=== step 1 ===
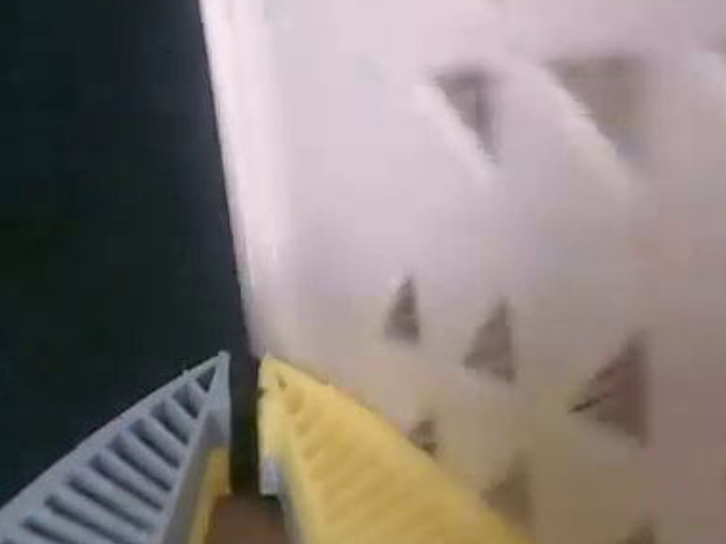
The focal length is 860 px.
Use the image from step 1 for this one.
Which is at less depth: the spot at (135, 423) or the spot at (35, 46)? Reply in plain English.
The spot at (35, 46), it seems.
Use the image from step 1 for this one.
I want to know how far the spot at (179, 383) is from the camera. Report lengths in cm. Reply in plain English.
Approximately 16.2 centimeters.
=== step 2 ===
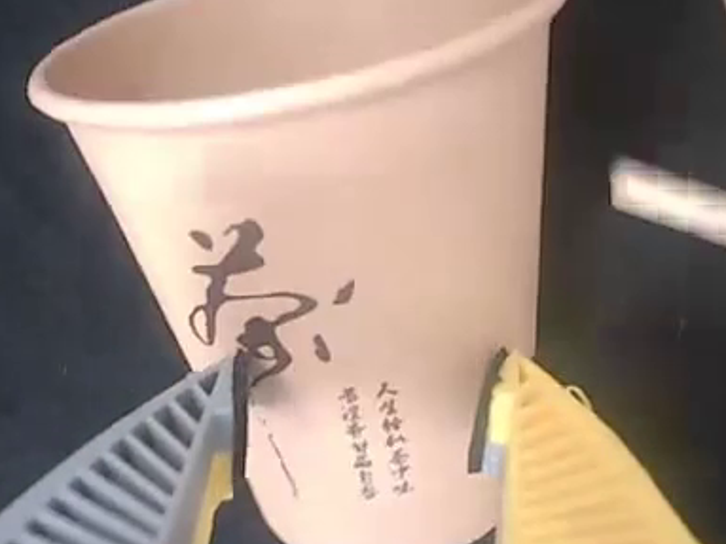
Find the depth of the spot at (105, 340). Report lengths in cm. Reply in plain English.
17.9 centimeters.
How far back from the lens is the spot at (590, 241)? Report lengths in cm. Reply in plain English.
I'd say 17.1 centimeters.
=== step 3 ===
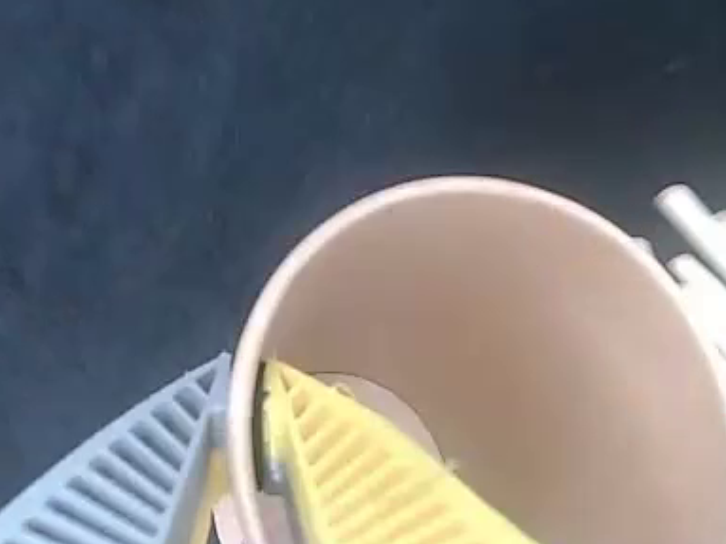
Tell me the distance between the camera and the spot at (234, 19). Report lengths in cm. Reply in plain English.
The depth is 18.6 centimeters.
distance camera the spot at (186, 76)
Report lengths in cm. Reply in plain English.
It's 19.1 centimeters away.
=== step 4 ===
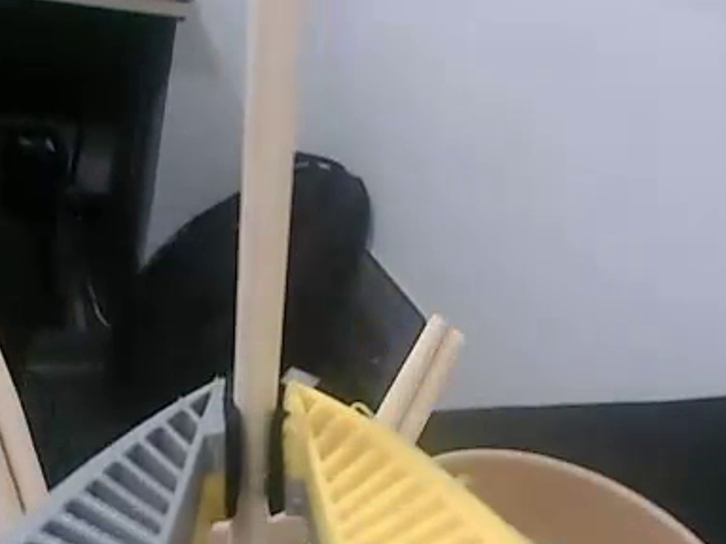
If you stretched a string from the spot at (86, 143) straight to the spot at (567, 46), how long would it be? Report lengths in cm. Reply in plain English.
My estimate is 99.3 centimeters.
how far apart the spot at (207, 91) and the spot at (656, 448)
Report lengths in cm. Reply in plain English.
~106.6 centimeters
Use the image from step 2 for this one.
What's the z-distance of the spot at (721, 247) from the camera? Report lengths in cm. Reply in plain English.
17.2 centimeters, roughly.
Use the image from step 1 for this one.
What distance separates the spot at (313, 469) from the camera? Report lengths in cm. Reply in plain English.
14.5 centimeters.
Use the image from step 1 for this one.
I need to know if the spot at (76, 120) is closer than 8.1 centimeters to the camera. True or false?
false
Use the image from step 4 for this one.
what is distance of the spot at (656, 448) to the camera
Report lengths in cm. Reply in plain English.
The camera is 52.9 centimeters from the spot at (656, 448).
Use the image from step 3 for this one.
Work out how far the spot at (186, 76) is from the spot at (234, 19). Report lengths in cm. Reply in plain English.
Roughly 1.7 centimeters in a straight line.
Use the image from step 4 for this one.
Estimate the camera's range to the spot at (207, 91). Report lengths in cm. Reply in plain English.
The spot at (207, 91) sits about 141.5 centimeters away.
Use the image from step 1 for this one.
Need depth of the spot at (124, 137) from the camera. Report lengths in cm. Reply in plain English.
Around 13.4 centimeters.
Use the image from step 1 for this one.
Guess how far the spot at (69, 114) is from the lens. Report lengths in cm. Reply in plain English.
Roughly 13.2 centimeters.
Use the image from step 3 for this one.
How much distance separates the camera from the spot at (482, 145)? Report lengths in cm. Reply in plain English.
It's 20.4 centimeters away.
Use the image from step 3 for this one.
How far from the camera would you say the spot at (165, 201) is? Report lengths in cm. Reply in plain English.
20.5 centimeters.
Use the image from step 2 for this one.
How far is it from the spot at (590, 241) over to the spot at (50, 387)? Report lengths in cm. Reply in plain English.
About 11.6 centimeters.
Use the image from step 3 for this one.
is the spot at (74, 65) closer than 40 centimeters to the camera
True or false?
true
